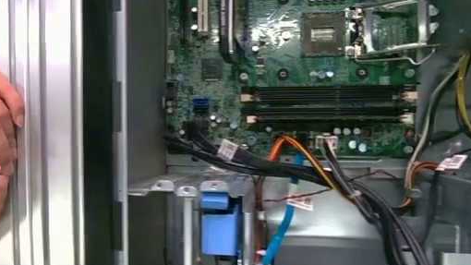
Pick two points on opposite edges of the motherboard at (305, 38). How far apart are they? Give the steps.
Actual size ≈ 23.9 cm
Edge pixels: (167, 35), (416, 41)
Size in the image = √((416 − 167)² + (41 − 35)²) = 249 px
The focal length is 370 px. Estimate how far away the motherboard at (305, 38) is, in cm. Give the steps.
Distance = focal length × actual size ÷ size in the image = 370 × 23.9 ÷ 249 = 35.5 cm
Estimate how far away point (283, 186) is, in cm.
32.2
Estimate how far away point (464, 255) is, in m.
0.21
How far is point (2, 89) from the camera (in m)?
0.41
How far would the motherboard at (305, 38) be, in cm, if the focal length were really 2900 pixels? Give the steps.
Distance = focal length × actual size ÷ size in the image = 2900 × 23.9 ÷ 249 = 278.4 cm
